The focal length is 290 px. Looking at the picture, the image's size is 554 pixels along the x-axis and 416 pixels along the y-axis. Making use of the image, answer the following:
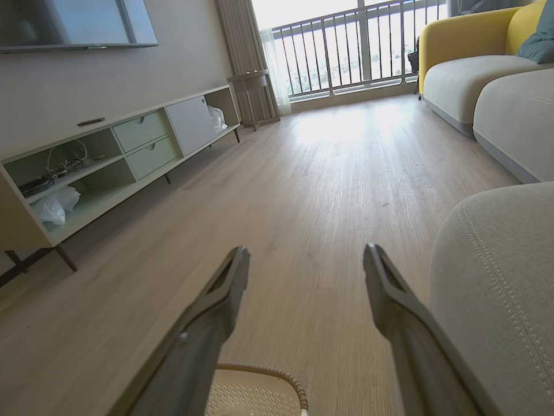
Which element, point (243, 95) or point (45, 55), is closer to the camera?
point (45, 55)

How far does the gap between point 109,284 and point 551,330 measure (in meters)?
1.22

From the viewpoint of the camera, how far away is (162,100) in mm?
2194

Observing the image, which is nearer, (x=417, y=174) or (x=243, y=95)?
(x=417, y=174)

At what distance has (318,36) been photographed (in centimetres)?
315.1

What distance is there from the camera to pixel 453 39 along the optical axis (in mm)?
2030

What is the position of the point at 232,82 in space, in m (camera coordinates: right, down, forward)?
(-0.452, -1.284, 2.970)

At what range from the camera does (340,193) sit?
1276mm

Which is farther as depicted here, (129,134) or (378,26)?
(378,26)

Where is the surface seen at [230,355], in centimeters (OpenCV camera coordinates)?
(-10.7, 34.3, 67.8)

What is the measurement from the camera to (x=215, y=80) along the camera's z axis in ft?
9.65

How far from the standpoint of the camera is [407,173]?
1.30 metres

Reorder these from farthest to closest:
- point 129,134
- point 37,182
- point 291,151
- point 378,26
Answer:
point 378,26
point 291,151
point 129,134
point 37,182

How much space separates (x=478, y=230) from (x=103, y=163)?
1.50 m

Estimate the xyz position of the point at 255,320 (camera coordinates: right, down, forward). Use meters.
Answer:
(-0.053, 0.292, 0.751)

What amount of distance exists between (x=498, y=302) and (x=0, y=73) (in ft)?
6.06

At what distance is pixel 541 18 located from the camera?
1.30m

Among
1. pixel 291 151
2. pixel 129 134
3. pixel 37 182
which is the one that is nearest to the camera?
pixel 37 182

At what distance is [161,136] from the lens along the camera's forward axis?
1.72 meters

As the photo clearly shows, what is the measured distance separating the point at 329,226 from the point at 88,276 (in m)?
0.96

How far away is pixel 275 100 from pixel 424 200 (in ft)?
8.34

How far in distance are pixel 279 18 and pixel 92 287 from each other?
3.24m

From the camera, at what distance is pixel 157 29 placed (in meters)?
2.20
